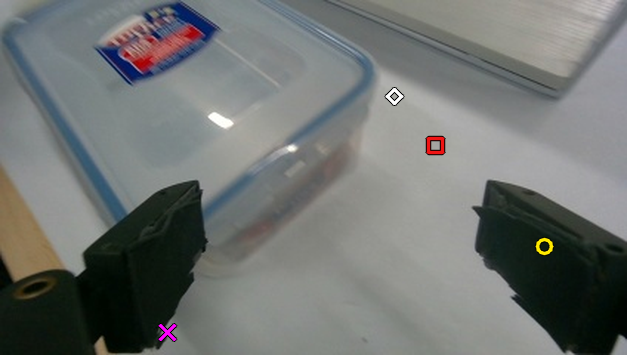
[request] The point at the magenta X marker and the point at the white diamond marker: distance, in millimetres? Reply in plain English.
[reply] That's roughly 195 mm.
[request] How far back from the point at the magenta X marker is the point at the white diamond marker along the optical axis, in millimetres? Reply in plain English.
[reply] My estimate is 62 mm.
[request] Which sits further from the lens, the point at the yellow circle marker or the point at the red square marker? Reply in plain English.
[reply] The point at the red square marker is further.
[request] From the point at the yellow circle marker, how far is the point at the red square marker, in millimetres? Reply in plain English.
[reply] Around 137 mm.
